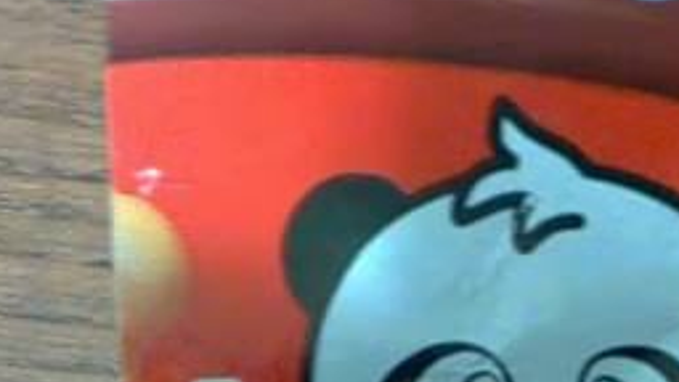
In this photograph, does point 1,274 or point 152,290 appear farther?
point 1,274

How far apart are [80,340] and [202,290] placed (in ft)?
0.196

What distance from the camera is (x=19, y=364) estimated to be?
0.116 m

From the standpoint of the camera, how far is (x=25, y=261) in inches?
4.52

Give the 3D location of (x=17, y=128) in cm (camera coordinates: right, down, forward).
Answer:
(-3.7, -0.7, 11.4)

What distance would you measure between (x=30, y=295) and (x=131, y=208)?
0.197ft

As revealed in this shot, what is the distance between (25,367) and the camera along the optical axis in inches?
4.55

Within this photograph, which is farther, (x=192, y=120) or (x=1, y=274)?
(x=1, y=274)

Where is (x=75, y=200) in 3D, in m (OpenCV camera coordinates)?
(-0.030, 0.001, 0.113)

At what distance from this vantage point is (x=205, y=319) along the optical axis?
5.9 centimetres

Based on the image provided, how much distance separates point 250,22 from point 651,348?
0.108 feet

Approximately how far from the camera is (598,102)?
0.052m

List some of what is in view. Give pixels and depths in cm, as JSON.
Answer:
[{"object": "Meiji panda packet", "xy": [566, 224], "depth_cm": 5.3}]

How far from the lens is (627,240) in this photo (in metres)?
0.051

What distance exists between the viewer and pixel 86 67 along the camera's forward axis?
4.40 inches

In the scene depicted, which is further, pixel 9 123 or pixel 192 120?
pixel 9 123

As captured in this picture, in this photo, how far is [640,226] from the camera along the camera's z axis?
0.168ft
